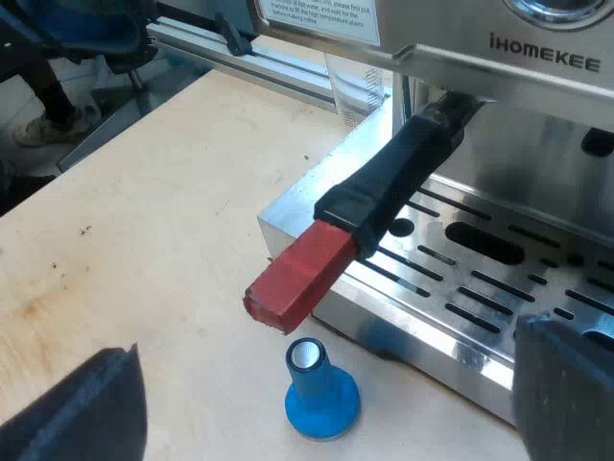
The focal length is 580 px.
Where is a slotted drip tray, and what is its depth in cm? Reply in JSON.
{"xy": [460, 288], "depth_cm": 37.8}
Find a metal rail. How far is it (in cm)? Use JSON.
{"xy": [278, 60], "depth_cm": 66.2}
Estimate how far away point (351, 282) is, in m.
0.40
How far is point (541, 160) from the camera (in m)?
0.37
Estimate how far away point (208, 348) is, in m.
0.45
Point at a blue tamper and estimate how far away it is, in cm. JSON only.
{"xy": [320, 392], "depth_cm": 36.0}
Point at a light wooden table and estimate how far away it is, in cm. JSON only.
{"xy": [144, 230], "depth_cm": 55.4}
